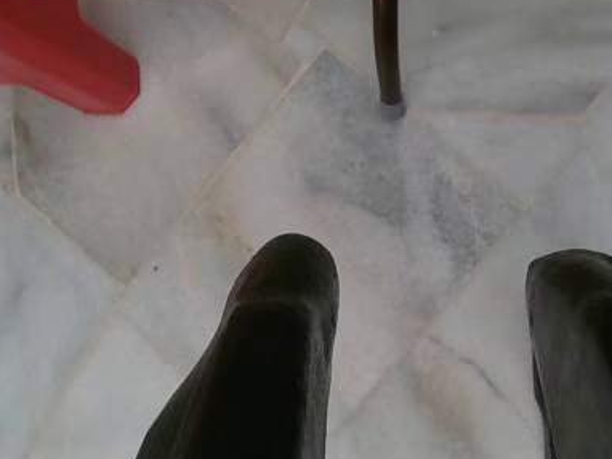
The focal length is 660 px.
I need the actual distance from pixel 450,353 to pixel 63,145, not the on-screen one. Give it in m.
Approx. 0.48 meters.
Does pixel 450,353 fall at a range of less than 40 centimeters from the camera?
No.
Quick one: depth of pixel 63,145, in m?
Approx. 0.75 meters.
